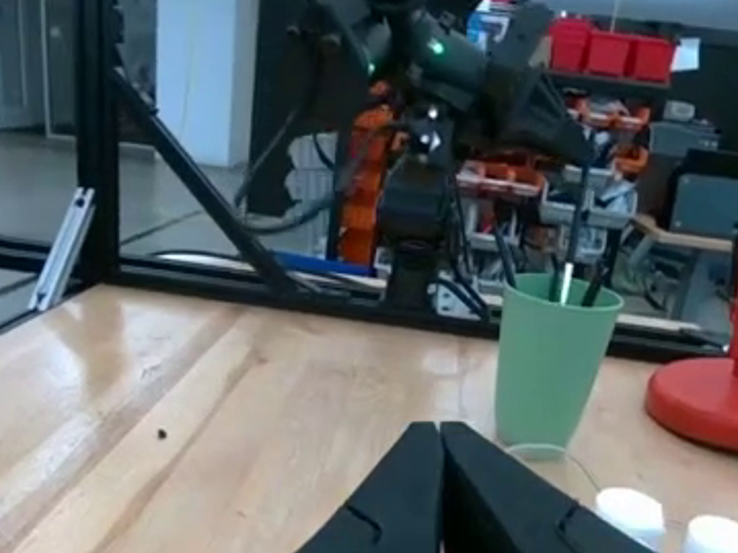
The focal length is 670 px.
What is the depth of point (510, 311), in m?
0.486
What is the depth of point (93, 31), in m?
0.681
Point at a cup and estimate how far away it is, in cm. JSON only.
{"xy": [554, 334], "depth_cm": 46.6}
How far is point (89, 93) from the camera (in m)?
0.702
